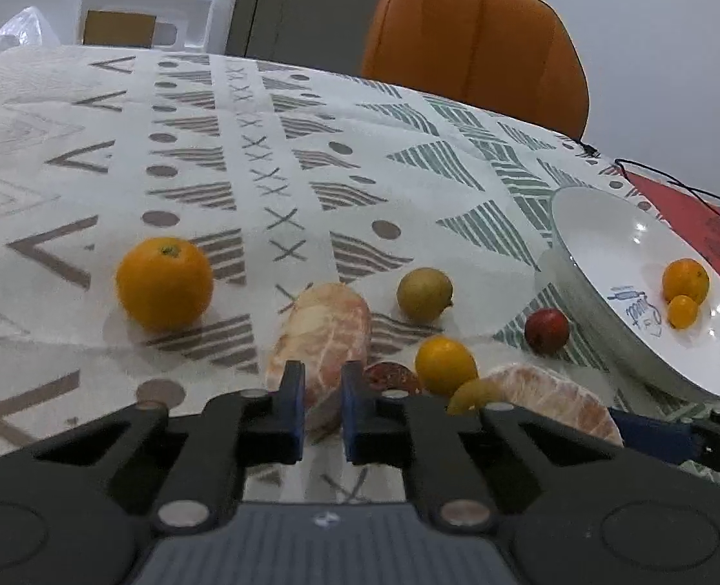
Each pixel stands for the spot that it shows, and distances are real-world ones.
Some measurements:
The distance of pixel x=590, y=159 from pixel x=212, y=56 is about 17.1 inches.
Comparing pixel x=590, y=159 with pixel x=47, y=406, the nearer to the camera is pixel x=47, y=406.
Pixel x=518, y=212 is at a depth of 13.7 inches.
The z-distance from the camera to pixel x=232, y=7 is 53.1 inches.
As for pixel x=528, y=270 and pixel x=212, y=56, the farther away is pixel x=212, y=56.
